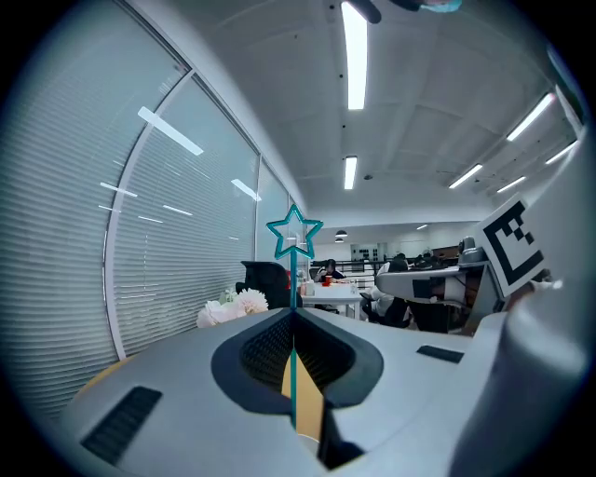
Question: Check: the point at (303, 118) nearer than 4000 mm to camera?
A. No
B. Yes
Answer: B. Yes

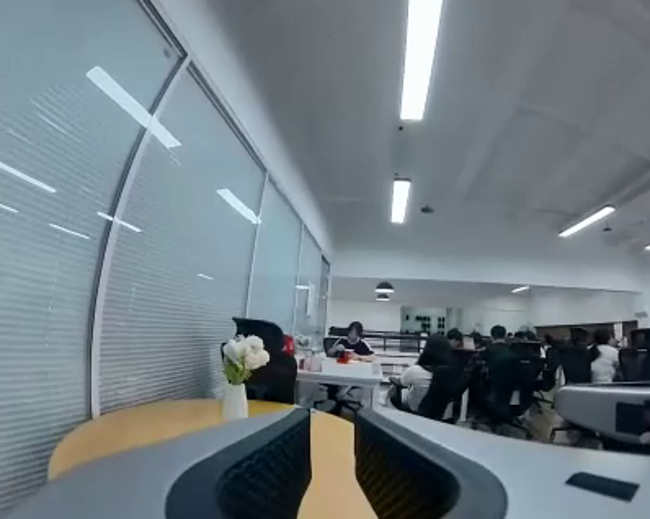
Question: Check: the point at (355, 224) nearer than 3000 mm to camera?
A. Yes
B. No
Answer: B. No

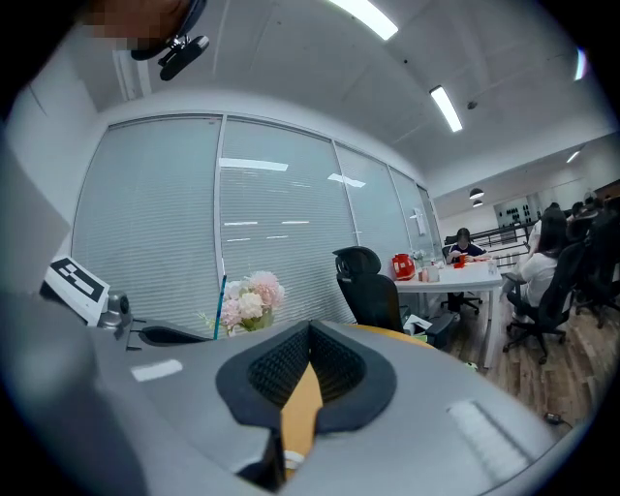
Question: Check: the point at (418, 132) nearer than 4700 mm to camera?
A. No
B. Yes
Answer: B. Yes

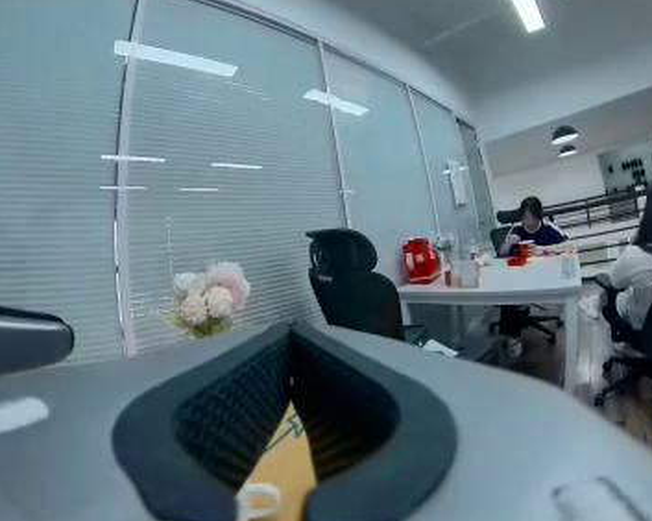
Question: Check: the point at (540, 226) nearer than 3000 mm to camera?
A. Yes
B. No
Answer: A. Yes

